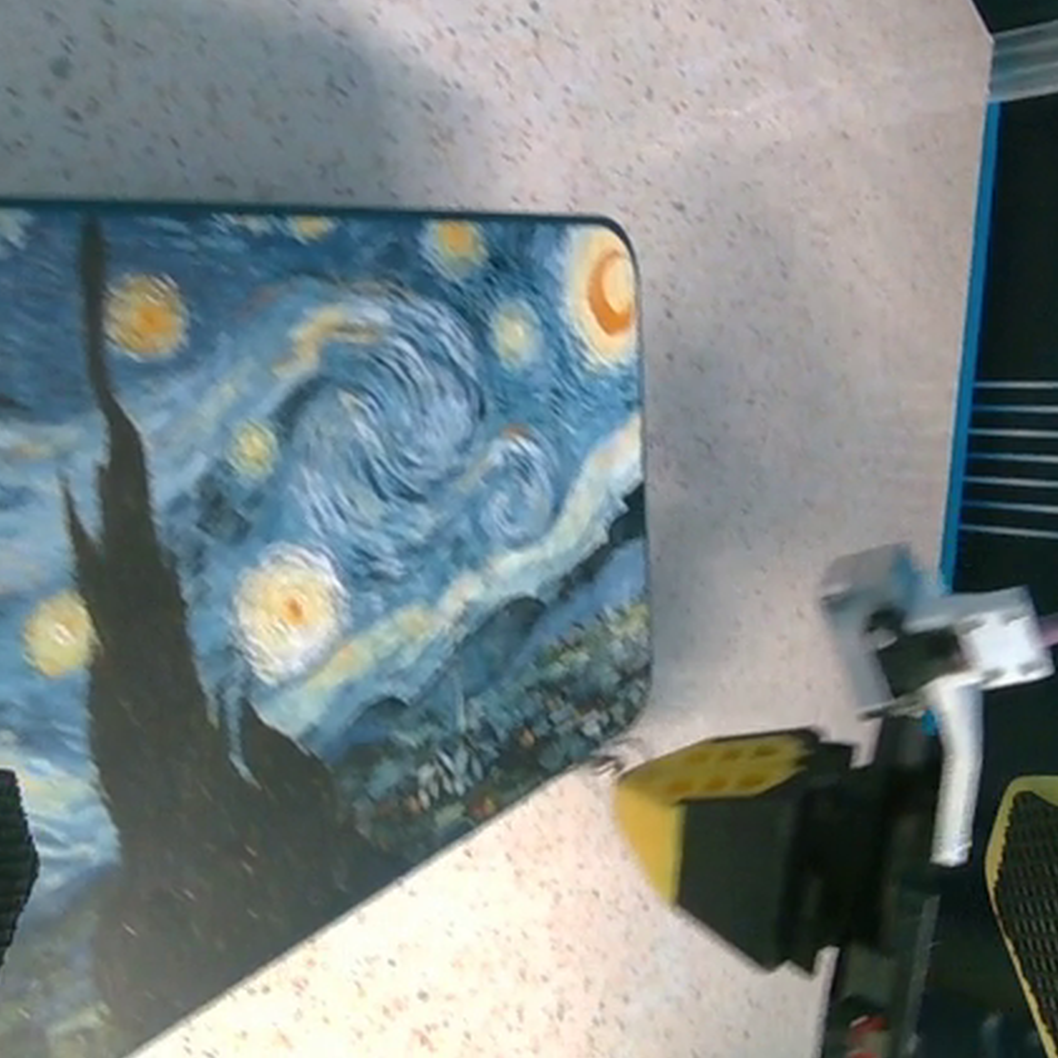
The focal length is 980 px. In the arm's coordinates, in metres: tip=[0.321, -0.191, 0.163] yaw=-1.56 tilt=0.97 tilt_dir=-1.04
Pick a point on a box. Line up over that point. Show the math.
Box: at (250, 590)
Going straight down, the gripper lands at: (93, 683)
Offset right in the image ≈ 0.027 m
Offset up in the image ≈ 0.011 m
Image right, in the arm's axes = (cos(yaw), sin(yaw)) = (cos(-1.56), sin(-1.56)) = (0.011, -1.000)
Image up, in the arm's axes = (-sin(yaw), cos(yaw)) = (1.000, 0.011)
Move = offset right × image right + offset up × image up = 0.027 × (0.011, -1.000) + 0.011 × (1.000, 0.011) = (0.011, -0.027) m
Target = tip + move = (0.321, -0.191) + (0.011, -0.027) = (0.332, -0.218) m
Length of the move = √(0.011² + (-0.027)²) = 0.029 m
Already lined up (within 0.02 m)? 0.029 ≥ 0.02, so no
